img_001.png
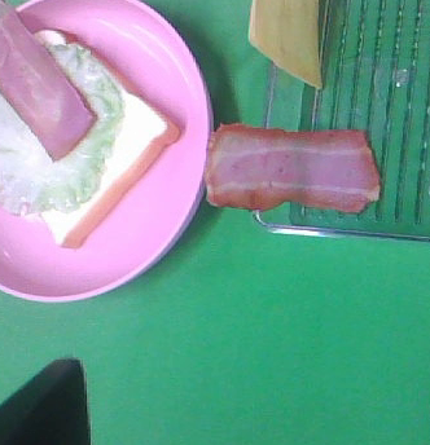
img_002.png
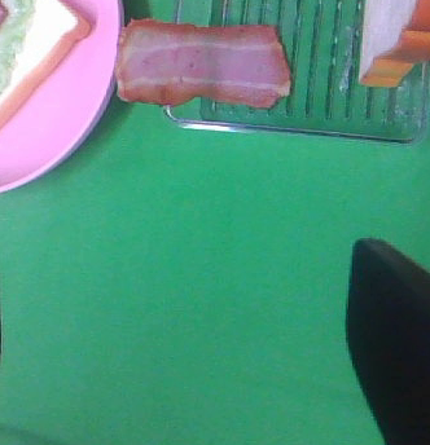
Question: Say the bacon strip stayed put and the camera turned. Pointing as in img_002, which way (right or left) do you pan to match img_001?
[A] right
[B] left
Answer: B

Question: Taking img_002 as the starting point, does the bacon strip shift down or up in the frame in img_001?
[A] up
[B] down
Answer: B

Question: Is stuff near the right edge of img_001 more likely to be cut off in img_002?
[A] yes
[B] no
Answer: B

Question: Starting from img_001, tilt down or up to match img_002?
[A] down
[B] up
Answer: A

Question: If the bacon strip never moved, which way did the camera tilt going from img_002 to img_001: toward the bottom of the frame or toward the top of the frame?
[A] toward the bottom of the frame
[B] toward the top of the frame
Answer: B

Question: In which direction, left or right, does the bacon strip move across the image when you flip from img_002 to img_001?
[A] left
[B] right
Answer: B

